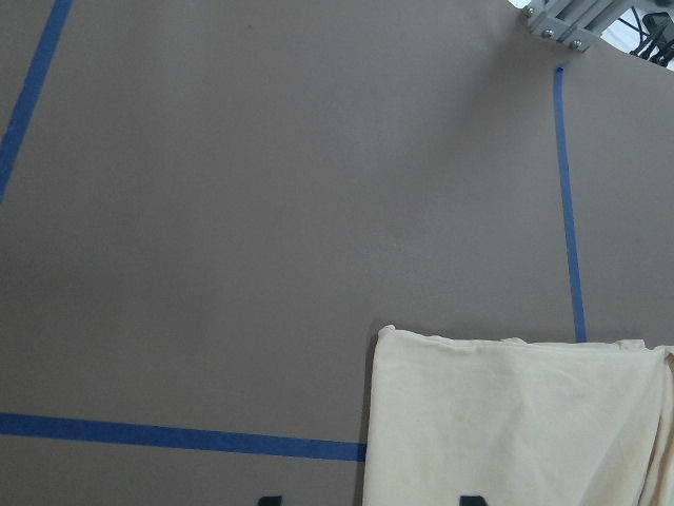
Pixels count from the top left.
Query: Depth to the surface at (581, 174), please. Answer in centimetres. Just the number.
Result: 42
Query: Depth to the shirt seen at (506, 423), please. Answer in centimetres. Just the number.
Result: 32
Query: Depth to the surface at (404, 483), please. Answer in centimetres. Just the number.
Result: 29
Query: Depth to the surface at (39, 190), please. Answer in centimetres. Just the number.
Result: 28
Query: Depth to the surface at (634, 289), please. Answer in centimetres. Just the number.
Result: 40
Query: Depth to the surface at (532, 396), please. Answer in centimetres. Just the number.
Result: 33
